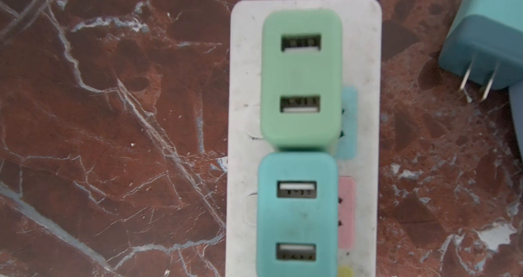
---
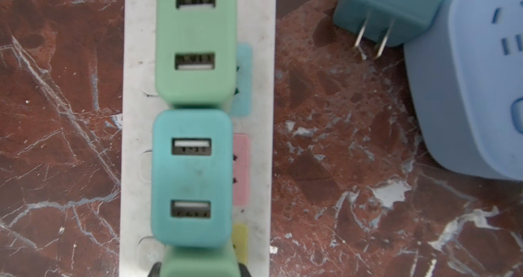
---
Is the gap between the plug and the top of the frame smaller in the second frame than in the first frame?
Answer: yes
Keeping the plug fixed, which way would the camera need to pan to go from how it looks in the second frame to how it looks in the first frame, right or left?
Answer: left
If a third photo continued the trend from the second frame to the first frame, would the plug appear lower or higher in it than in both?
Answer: lower
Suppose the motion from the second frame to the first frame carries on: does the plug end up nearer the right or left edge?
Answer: right
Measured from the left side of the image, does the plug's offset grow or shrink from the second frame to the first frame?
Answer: grow
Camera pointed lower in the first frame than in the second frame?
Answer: no
